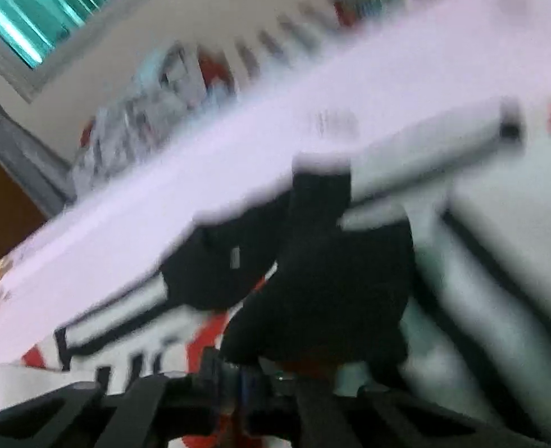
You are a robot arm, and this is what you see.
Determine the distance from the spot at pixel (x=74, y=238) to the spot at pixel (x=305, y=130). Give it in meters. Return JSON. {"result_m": 0.307}
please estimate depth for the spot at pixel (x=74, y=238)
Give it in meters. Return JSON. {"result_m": 0.466}
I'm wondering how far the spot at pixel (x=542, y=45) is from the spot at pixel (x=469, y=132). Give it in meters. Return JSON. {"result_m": 0.130}
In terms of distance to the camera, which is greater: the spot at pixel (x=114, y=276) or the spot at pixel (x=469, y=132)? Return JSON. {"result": "spot at pixel (x=114, y=276)"}
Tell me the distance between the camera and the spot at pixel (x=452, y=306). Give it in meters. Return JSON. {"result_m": 0.181}
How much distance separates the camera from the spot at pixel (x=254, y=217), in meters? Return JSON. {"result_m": 0.307}
